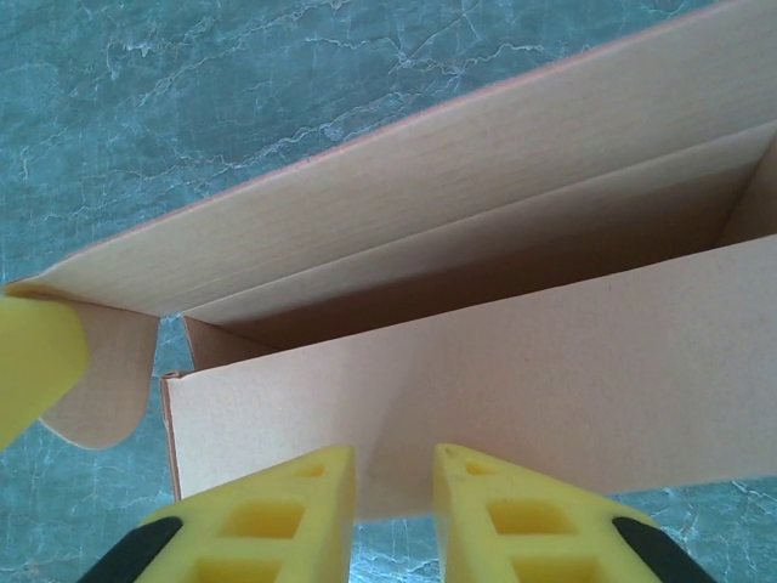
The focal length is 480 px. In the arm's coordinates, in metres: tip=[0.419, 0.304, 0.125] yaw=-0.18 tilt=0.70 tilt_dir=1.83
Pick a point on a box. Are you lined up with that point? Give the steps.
Box: at (525, 273)
Where the gripper would land if lowered vertically: (398, 464)
Gap right in the image ≈ 0.025 m
Gap up in the image ≈ 0.044 m
Image right, in the arm's axes = (cos(yaw), sin(yaw)) = (cos(-0.18), sin(-0.18)) = (0.984, -0.179)
Image up, in the arm's axes = (-sin(yaw), cos(yaw)) = (0.179, 0.984)
Move = gap right × image right + gap up × image up = 0.025 × (0.984, -0.179) + 0.044 × (0.179, 0.984) = (0.032, 0.039) m
Target = tip + move = (0.419, 0.304) + (0.032, 0.039) = (0.451, 0.343) m
Length of the move = √(0.032² + 0.039²) = 0.050 m
Lined up (within 0.02 m)? 0.050 ≥ 0.02, so no
